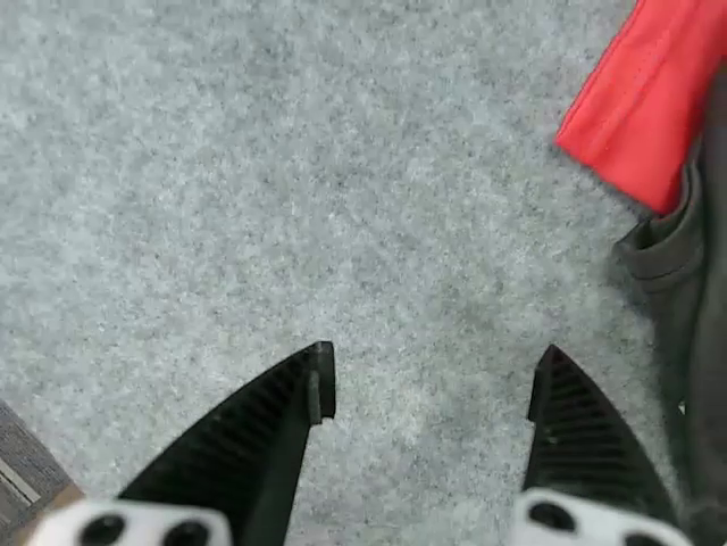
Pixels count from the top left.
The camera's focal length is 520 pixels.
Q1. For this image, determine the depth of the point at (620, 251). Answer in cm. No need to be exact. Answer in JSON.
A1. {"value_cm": 18}

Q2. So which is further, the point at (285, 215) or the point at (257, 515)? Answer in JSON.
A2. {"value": "point at (285, 215)"}

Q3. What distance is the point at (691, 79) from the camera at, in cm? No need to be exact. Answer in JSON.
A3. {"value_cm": 17}

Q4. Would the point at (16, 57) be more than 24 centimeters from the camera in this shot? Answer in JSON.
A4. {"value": false}

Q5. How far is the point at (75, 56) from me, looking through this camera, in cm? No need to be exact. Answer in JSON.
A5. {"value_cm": 18}

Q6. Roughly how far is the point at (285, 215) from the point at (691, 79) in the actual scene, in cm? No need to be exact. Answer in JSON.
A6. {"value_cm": 14}

